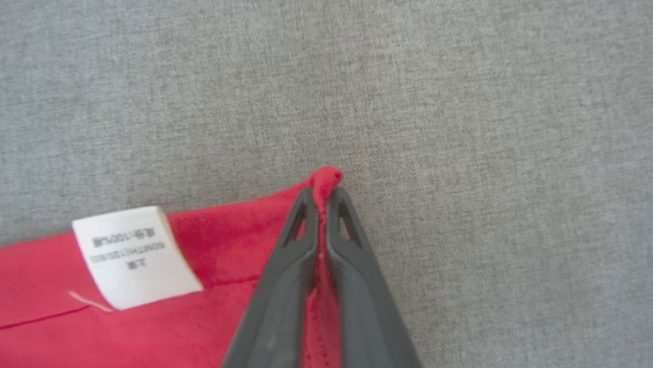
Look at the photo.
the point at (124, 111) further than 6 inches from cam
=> No.
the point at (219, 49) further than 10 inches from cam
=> No.
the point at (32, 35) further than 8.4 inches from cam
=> No.
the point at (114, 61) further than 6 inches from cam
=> No.
